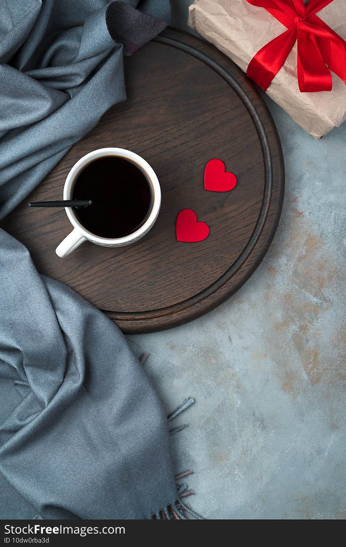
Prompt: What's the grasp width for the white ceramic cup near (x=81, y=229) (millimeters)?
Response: I'd put it at 87 mm.

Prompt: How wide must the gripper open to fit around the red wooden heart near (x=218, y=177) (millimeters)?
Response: Just about 34 mm.

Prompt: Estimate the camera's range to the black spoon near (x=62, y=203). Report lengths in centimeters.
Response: Depth: 58.4 cm.

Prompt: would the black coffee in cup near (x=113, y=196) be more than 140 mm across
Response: No

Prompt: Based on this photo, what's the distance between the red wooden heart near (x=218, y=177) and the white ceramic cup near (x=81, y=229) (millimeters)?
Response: I get 151 mm.

